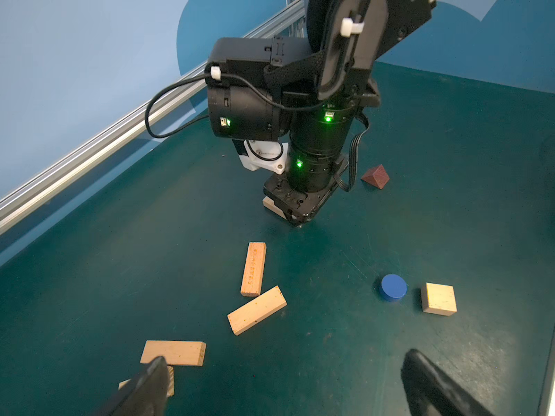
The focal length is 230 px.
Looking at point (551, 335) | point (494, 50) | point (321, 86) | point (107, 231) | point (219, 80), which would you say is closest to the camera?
point (321, 86)

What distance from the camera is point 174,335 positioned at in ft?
0.988

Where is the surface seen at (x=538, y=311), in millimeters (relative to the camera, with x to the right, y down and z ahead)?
(311, 114, 258)

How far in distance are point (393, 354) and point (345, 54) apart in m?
0.283

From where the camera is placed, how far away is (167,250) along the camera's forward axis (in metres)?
0.383

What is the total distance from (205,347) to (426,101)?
609 mm

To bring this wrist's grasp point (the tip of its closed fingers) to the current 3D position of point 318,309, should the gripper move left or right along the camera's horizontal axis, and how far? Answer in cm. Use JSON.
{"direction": "right", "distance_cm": 5.3}

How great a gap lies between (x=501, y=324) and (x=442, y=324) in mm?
65

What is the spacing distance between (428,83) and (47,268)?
0.838 m

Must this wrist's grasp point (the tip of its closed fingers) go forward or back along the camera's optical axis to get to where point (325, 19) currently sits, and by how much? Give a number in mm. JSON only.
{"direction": "forward", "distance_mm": 85}

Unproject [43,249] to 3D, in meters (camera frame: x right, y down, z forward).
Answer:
(-0.422, 0.070, 0.425)

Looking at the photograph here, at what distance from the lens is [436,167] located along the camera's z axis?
407 millimetres

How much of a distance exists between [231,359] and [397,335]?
0.204 m

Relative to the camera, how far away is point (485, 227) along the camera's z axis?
1.081 ft

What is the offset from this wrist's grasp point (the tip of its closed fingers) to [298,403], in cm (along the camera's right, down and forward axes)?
(2.1, 14.2, 15.0)

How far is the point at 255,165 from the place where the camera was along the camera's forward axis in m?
0.308

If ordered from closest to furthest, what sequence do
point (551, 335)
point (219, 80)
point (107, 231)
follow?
point (219, 80) → point (551, 335) → point (107, 231)

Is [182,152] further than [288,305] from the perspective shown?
Yes

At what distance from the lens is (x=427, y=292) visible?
27.2 centimetres

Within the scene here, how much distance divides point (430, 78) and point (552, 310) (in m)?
0.500

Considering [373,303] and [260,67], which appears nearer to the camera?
[260,67]

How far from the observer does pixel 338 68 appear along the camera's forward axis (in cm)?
17.3

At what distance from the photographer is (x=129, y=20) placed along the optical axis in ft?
1.513

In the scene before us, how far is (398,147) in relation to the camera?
44.9cm

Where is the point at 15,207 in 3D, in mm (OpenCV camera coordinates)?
(-411, 0, 378)

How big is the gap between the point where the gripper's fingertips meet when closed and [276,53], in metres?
0.202

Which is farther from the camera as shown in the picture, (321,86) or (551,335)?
(551,335)
